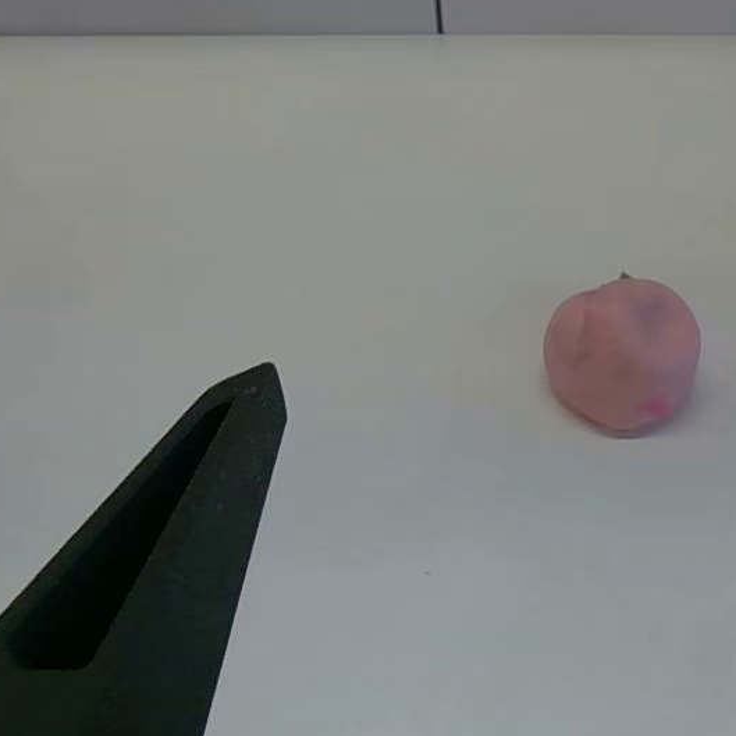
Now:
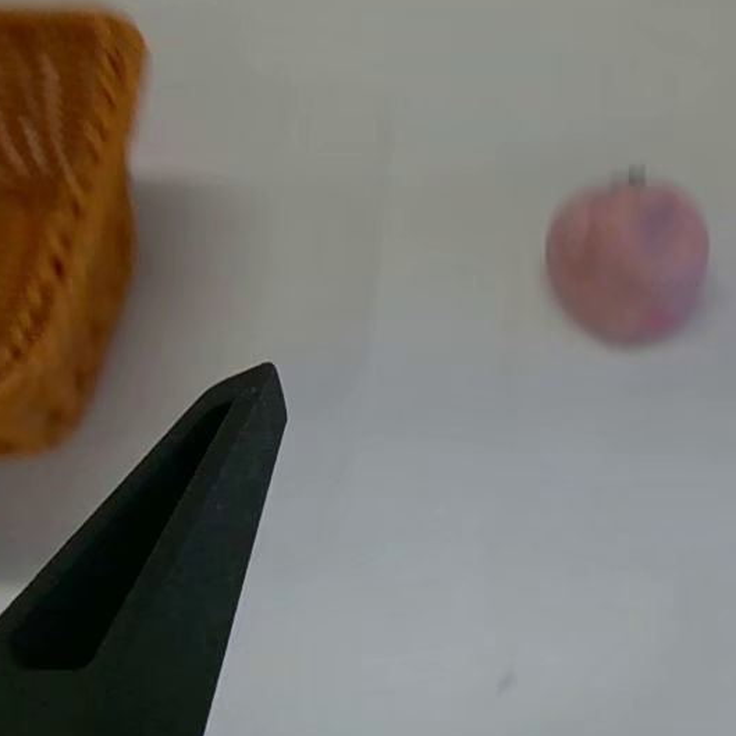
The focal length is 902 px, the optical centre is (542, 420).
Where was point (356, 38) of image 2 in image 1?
[364, 181]
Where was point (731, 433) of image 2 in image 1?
[731, 514]
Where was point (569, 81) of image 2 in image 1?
[563, 214]
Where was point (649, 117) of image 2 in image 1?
[639, 242]
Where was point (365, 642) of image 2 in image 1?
[340, 722]
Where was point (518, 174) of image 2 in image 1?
[514, 288]
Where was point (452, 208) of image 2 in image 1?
[449, 316]
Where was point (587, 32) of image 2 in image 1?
[580, 176]
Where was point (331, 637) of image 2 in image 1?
[304, 717]
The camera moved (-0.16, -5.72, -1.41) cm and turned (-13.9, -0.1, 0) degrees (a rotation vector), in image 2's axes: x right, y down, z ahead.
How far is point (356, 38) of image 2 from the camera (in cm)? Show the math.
Same point in image 1: (364, 181)
Lens distortion: small
Without the rotation = (364, 181) rotated by (13.9, 0.1, 0) degrees = (347, -75)
Disparity in y = -75 − 38 = -113 px
Pixels from centre = -75 − 420 = -495 px
Depth = (focal length × move down − pixels from centre × move ahead) / disparity = (902 × (-5.72) − (-495) × (-1.41)) / (-113) = (-5159.44 − 697.95) / (-113) = -5857.39 / (-113) = 51.8 cm
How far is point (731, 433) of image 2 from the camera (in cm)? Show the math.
Same point in image 1: (731, 514)
Lens distortion: small
Without the rotation = (731, 514) rotated by (13.9, 0.1, 0) degrees = (733, 294)
Disparity in y = 294 − 433 = -139 px
Pixels from centre = 294 − 420 = -126 px
Depth = (focal length × move down − pixels from centre × move ahead) / disparity = (902 × (-5.72) − (-126) × (-1.41)) / (-139) = (-5159.44 − 177.66) / (-139) = -5337.1 / (-139) = 38.4 cm
